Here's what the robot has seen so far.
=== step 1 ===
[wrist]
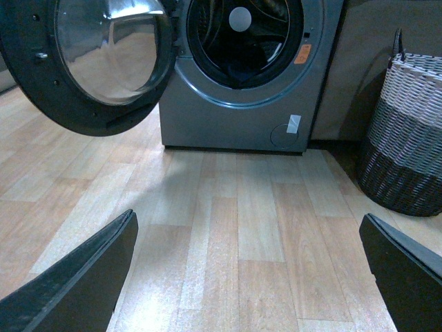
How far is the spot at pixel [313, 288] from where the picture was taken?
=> The spot at pixel [313, 288] appears at a camera distance of 68.0 centimetres.
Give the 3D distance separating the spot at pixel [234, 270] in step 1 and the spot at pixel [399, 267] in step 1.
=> The actual distance between the spot at pixel [234, 270] in step 1 and the spot at pixel [399, 267] in step 1 is close to 66.9 centimetres.
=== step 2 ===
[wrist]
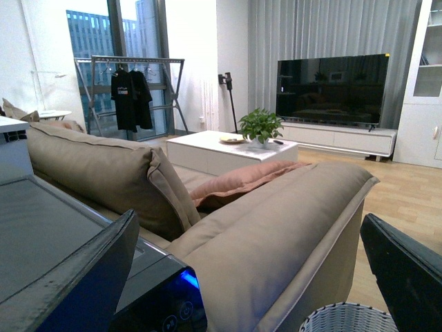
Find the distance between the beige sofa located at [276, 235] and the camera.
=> From the viewpoint of this photo, the beige sofa located at [276, 235] is 60.1 centimetres away.
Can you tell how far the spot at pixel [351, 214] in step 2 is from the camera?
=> The camera is separated from the spot at pixel [351, 214] in step 2 by 89.1 centimetres.
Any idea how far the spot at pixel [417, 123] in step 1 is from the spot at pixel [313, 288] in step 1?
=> The spot at pixel [313, 288] in step 1 lies at a distance from the spot at pixel [417, 123] in step 1 of about 56.8 centimetres.
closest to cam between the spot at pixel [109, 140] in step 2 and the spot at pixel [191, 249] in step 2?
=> When the spot at pixel [109, 140] in step 2 and the spot at pixel [191, 249] in step 2 are compared by distance to the camera, the closer is the spot at pixel [191, 249] in step 2.
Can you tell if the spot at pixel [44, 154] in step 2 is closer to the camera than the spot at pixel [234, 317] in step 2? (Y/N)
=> N.
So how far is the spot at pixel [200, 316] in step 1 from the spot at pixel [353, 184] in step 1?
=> Between the spot at pixel [200, 316] in step 1 and the spot at pixel [353, 184] in step 1, the distance is 77.6 centimetres.
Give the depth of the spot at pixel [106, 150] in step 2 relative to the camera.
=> The distance from the camera to the spot at pixel [106, 150] in step 2 comes out to 74.5 centimetres.
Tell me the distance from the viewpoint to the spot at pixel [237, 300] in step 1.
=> The camera sees the spot at pixel [237, 300] in step 1 at a depth of 64.0 centimetres.
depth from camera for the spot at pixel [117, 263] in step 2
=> Along the camera's viewing axis, the spot at pixel [117, 263] in step 2 is 8.4 centimetres out.
